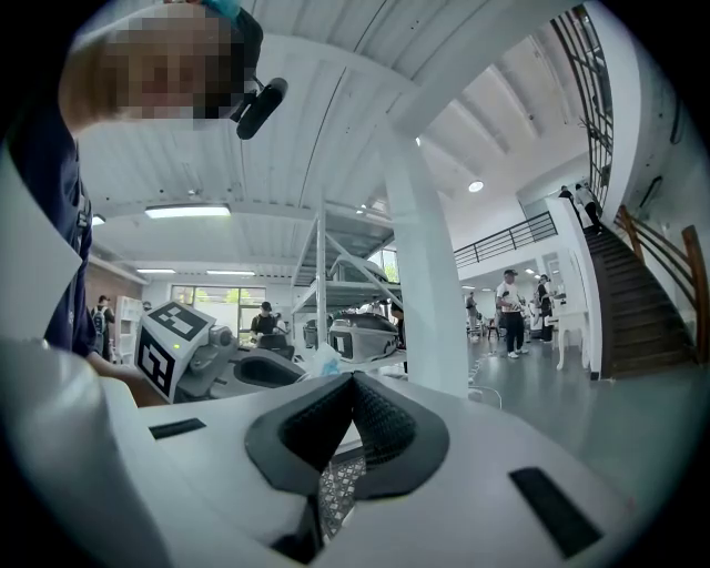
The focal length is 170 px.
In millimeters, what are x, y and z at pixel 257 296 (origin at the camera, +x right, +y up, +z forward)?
(-2726, -305, 4273)

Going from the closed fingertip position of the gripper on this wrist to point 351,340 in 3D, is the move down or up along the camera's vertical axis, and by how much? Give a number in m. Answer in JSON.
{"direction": "down", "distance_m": 0.221}

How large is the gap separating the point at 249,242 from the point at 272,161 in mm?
1935

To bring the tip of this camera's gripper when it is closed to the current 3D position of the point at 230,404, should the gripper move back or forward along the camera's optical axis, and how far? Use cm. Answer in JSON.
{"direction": "back", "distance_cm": 5.0}

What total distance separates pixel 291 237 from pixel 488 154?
5634 millimetres

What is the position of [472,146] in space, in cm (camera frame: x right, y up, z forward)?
(303.6, 363.2, 307.6)

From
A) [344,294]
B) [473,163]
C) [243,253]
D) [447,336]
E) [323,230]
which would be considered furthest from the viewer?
[473,163]

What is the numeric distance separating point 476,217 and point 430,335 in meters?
6.261

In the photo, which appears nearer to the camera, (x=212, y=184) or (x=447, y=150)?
(x=212, y=184)

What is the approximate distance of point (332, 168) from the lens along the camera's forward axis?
1.532 metres

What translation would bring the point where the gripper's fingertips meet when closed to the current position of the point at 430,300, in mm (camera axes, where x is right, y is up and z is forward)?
(337, -10, 589)

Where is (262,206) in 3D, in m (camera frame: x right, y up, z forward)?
(-1.230, 1.041, 1.918)

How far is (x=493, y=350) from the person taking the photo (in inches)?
112.74

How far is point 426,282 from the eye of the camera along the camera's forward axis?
0.720 m

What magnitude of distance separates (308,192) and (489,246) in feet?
18.829

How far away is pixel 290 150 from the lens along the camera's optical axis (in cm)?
126.0

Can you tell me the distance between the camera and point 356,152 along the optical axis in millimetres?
1370

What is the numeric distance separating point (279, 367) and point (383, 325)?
0.788 m

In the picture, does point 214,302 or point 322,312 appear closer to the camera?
point 322,312

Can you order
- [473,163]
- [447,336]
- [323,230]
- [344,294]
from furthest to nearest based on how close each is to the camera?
[473,163] → [344,294] → [323,230] → [447,336]

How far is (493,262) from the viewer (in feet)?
14.758

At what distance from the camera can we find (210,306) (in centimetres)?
373.7

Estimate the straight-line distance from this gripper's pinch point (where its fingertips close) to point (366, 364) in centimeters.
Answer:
75.1

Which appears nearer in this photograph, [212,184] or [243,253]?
[212,184]

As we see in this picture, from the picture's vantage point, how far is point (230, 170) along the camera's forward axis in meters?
1.308

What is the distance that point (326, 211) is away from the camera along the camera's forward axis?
0.848m

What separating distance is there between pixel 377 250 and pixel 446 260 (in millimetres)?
640
